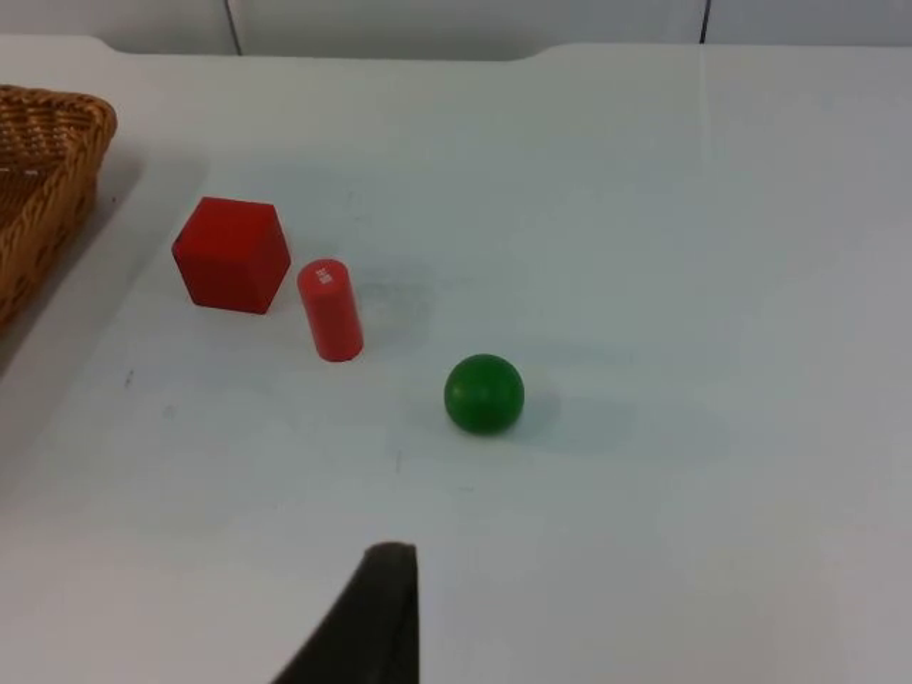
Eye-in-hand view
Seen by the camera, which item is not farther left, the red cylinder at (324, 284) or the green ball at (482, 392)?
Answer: the green ball
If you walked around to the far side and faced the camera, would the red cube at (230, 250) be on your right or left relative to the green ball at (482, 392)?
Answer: right
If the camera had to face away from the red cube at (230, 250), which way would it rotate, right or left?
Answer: right
